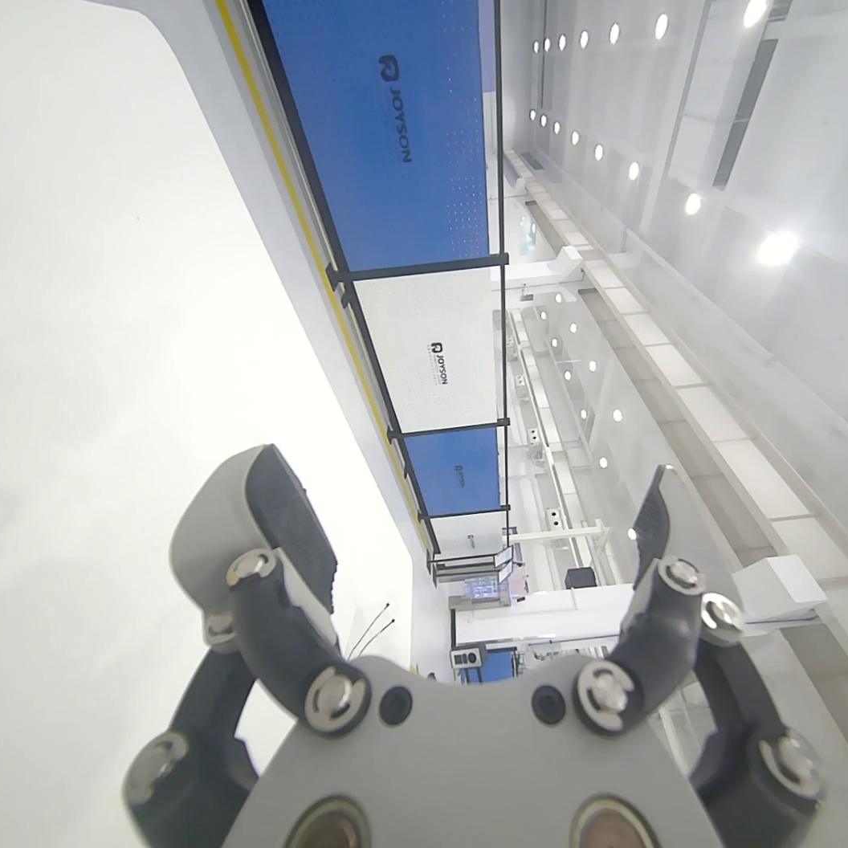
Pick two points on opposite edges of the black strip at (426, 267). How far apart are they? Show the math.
True size ≈ 89.1 cm
Edge pixels: (337, 278), (509, 258)
Size in pixels = √((509 − 337)² + (278 − 258)²) = 173 px
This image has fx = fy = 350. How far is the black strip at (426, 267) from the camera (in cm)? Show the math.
Depth = focal length × true size / size in pixels = 350 × 89.1 / 173 = 180.3 cm
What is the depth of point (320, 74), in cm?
140.4
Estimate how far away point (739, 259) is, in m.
3.719
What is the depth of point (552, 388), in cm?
609.1
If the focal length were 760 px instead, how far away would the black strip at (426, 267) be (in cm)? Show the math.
Depth = focal length × true size / size in pixels = 760 × 89.1 / 173 = 391.4 cm
